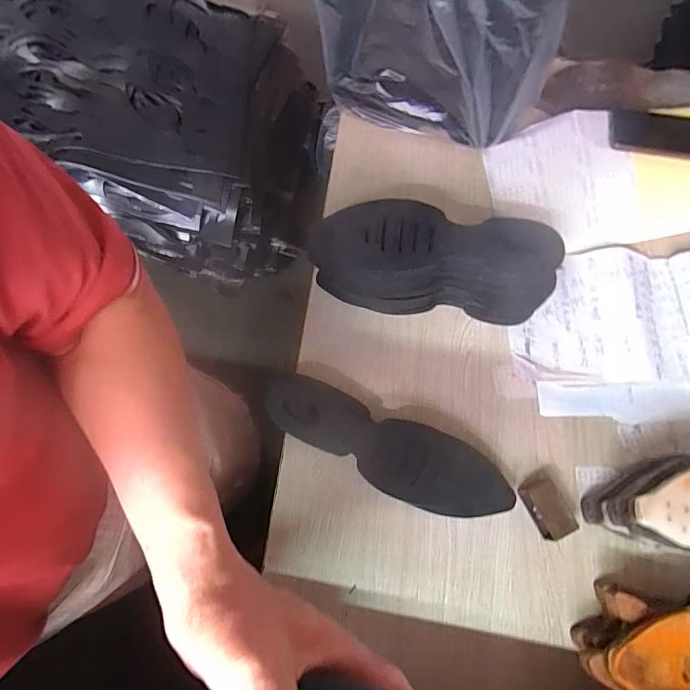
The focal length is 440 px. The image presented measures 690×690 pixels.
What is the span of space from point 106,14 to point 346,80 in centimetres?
87.1

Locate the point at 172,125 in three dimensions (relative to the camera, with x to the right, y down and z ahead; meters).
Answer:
(-0.411, -0.514, 1.098)

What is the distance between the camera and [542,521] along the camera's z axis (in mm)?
535

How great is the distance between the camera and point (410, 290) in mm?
556

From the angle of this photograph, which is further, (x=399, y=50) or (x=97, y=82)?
(x=97, y=82)

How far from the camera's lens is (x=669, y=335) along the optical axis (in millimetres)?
633

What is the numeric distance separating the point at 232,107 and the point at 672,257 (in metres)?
0.987

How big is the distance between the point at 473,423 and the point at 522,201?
0.362 meters

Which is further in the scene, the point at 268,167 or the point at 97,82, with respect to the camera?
the point at 268,167

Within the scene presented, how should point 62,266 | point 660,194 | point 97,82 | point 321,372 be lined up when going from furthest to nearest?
point 97,82
point 660,194
point 321,372
point 62,266

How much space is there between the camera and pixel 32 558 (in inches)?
10.28

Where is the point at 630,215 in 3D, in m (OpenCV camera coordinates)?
(0.434, -0.192, 0.688)

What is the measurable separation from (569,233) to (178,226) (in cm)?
89.0

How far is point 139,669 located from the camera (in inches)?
13.36

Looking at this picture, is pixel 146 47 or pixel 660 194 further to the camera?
pixel 146 47

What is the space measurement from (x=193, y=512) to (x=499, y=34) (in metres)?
0.653

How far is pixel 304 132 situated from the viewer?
1360 millimetres

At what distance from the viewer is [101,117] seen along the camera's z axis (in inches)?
41.71

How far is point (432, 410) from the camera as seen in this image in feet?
1.949

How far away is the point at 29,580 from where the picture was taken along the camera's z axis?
0.855 feet

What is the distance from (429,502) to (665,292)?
0.478 metres

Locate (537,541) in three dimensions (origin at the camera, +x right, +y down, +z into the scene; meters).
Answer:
(0.244, 0.250, 0.537)

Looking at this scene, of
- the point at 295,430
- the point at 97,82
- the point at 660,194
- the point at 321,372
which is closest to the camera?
the point at 295,430
